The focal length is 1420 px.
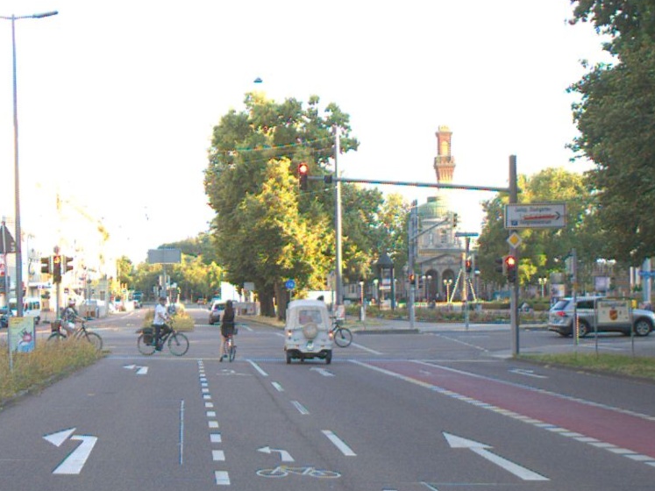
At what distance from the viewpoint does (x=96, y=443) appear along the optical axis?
15.7m

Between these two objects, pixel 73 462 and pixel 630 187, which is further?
pixel 630 187

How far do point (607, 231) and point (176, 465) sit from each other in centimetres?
2166

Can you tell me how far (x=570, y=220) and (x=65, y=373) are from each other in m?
22.3

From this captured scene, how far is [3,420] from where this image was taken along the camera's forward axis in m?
18.6

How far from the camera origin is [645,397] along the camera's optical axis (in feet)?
83.0

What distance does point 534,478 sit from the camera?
43.6ft

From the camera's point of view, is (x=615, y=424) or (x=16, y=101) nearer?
(x=615, y=424)

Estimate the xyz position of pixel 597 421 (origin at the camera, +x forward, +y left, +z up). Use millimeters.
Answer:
(19957, -3692, -2316)

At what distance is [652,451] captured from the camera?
1582 cm

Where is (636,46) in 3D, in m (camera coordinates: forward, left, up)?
(38.27, -7.97, 4.94)

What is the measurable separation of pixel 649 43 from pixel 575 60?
9185 millimetres

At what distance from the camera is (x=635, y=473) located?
13.8 metres

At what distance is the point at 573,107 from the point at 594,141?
45.4 inches

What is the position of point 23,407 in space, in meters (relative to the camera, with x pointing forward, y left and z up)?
(21.17, 4.63, -2.34)

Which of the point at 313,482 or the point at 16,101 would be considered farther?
the point at 16,101

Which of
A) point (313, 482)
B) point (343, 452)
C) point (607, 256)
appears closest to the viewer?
point (313, 482)

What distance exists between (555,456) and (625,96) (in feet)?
83.7

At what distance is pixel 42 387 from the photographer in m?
25.3

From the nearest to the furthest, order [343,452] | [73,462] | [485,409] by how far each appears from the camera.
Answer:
[73,462] < [343,452] < [485,409]

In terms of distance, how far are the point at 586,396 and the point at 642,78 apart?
36.6 ft

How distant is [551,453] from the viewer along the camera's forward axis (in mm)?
15516

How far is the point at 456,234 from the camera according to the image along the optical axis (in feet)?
226
